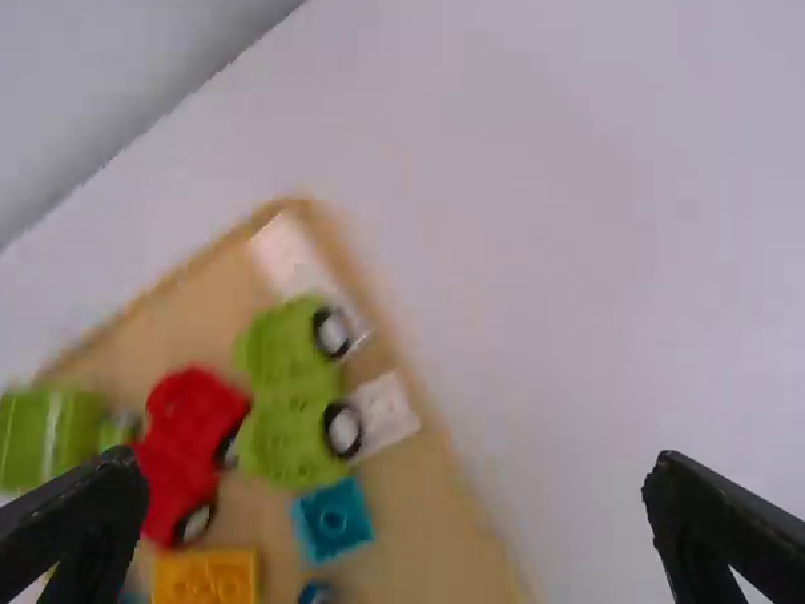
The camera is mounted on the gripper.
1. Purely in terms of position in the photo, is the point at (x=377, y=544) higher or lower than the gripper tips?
lower
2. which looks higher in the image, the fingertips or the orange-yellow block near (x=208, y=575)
the fingertips
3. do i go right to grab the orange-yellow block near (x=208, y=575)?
no
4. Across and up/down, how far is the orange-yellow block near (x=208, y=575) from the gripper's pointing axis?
left by 9.5 cm, down by 17.8 cm
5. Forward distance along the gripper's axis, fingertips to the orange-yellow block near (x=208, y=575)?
roughly 10.4 cm
